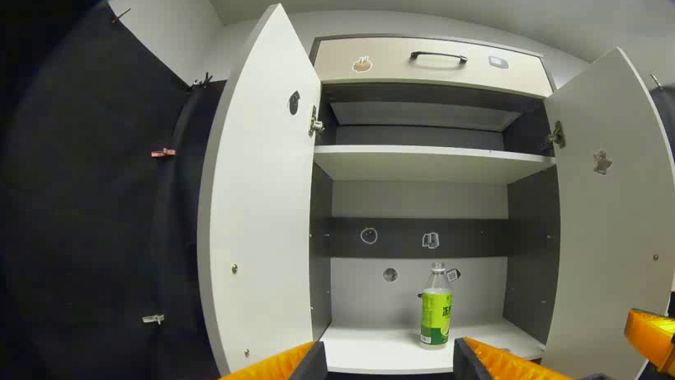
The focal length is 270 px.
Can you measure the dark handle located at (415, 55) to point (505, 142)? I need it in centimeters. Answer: 39.9
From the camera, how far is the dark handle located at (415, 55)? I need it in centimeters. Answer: 48.6
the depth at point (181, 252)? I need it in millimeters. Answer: 878
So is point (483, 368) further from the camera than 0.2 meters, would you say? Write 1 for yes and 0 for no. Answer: 0
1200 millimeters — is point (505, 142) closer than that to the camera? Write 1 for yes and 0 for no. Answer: 1
